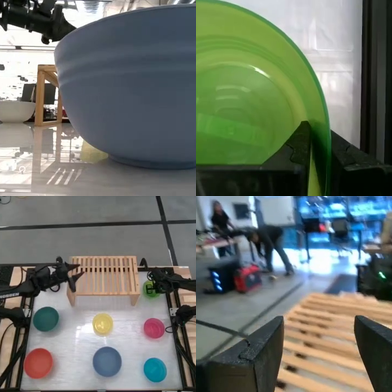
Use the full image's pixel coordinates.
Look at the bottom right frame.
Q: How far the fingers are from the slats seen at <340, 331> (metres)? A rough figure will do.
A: 0.22 metres away.
